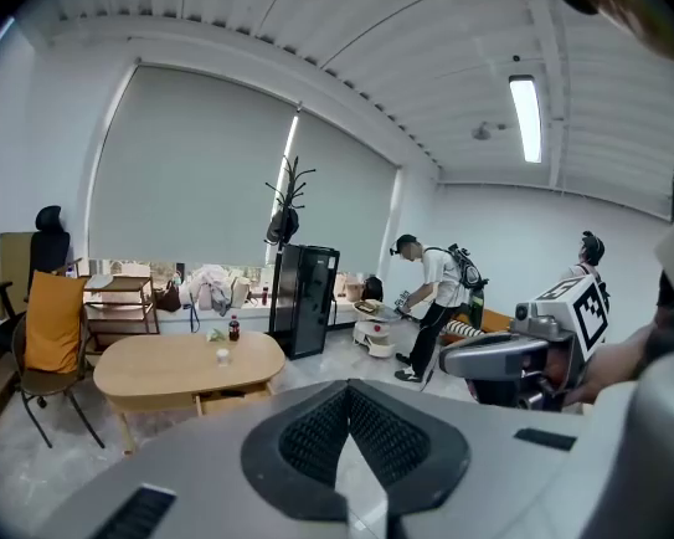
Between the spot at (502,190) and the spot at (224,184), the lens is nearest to the spot at (224,184).
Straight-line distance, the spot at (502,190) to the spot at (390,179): 1.84 m.
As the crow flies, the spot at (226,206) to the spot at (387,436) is 1.97 m.
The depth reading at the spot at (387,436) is 0.06 m.
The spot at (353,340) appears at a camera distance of 2.21 m.
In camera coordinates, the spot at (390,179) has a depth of 2.71 m.
